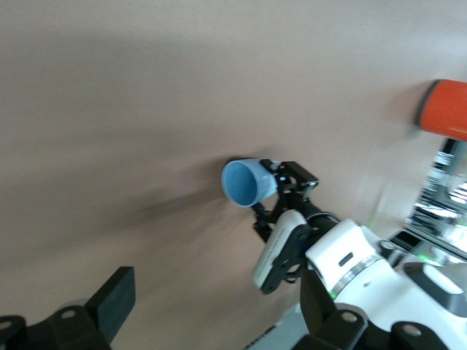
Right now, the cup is 13.1 inches from the gripper tips.
